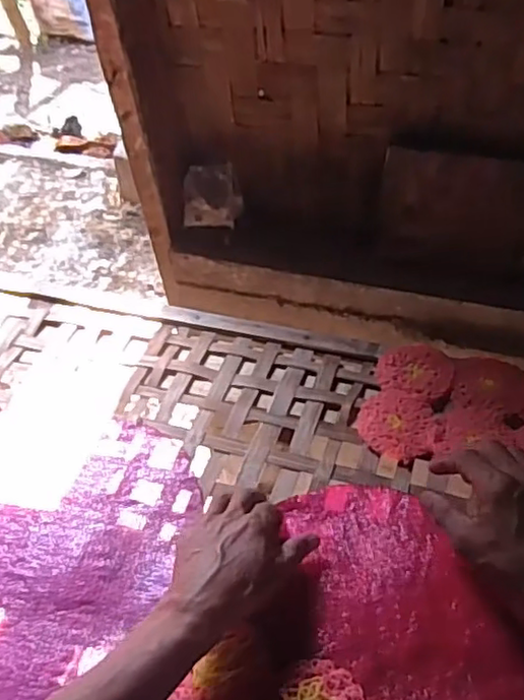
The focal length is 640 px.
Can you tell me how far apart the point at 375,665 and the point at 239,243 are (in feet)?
2.256

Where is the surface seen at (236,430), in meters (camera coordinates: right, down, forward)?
(-0.025, 0.085, 0.646)

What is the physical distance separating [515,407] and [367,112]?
451 millimetres

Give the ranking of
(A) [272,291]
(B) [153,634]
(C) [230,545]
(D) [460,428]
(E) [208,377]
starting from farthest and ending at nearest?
1. (A) [272,291]
2. (E) [208,377]
3. (D) [460,428]
4. (C) [230,545]
5. (B) [153,634]

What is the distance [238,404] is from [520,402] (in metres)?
0.286

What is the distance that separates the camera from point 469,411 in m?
0.627

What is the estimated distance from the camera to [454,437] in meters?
0.610

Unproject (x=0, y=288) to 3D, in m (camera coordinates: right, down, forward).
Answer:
(-0.315, -0.064, 0.836)

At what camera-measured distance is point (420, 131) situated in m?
0.873

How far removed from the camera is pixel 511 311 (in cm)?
89.8

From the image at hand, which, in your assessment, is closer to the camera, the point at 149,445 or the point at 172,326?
the point at 149,445

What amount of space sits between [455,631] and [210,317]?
44.1 centimetres

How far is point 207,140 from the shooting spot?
38.87 inches

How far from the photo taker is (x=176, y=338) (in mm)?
748

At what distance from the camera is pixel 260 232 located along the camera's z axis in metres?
0.996

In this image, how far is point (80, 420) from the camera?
2.199 feet

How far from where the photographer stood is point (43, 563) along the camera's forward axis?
549mm

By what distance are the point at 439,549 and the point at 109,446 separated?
0.336 meters

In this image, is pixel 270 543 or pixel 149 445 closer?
pixel 270 543

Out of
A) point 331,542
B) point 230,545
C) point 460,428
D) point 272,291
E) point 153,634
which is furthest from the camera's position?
point 272,291

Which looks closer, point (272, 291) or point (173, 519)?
point (173, 519)

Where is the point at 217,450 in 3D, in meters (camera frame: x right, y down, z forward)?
(-0.043, 0.103, 0.630)

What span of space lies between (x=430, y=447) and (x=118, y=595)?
0.320m
